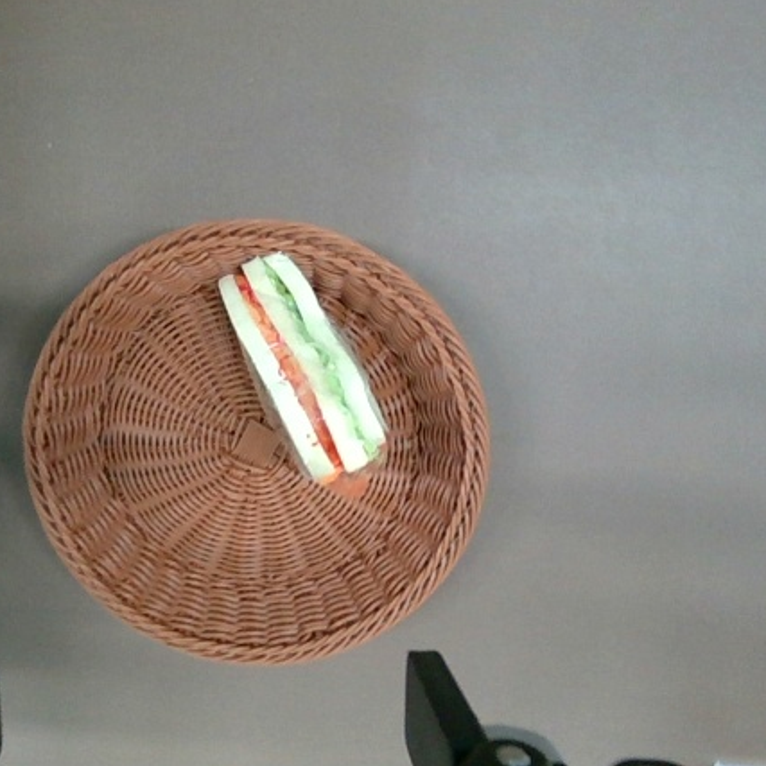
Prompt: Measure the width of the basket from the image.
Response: 29.1 centimetres

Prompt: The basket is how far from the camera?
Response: 49.8 centimetres

